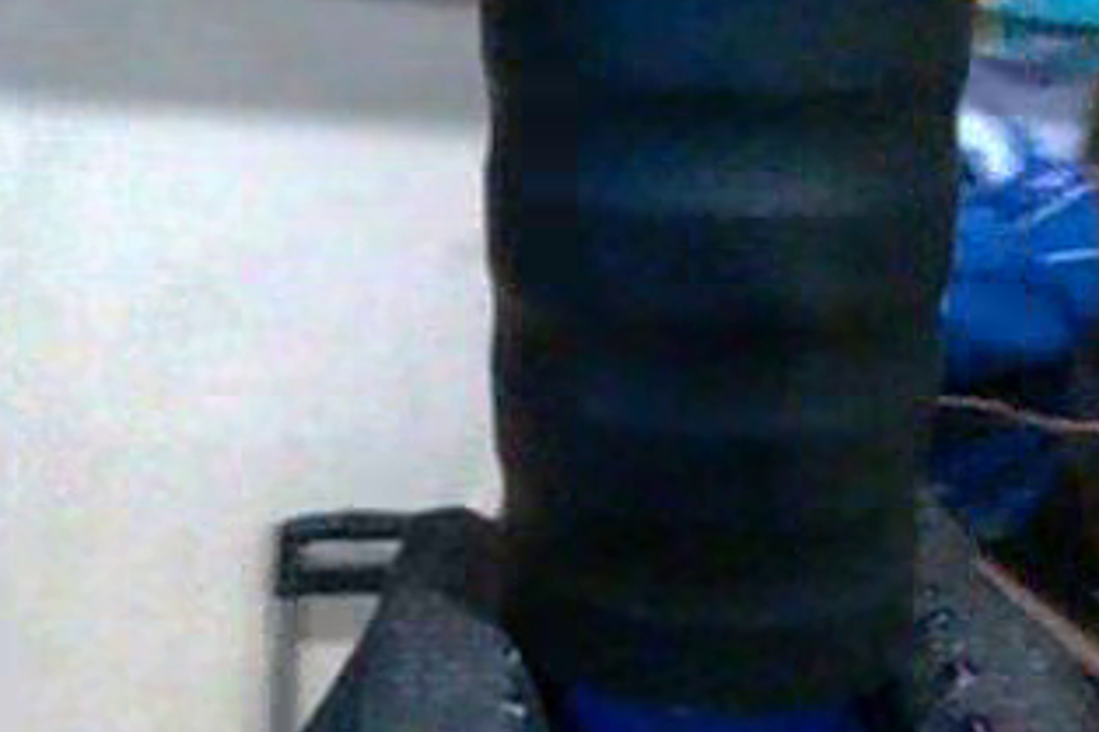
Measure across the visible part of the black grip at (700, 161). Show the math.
Physical size ≈ 2.3 cm
Edges: (491, 161), (953, 161)
Size in the image = 953 − 491 = 462 px
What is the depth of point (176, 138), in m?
1.08
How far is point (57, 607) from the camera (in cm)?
120.2
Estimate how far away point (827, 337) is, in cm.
6.5
